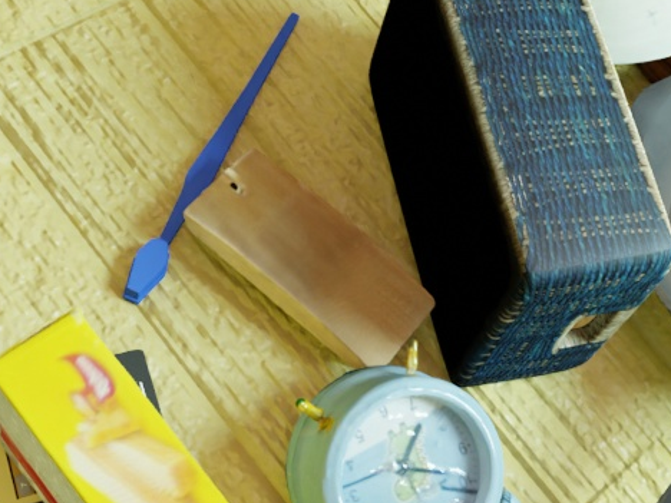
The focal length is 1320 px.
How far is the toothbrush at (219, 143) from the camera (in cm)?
65.3
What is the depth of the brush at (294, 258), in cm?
62.1
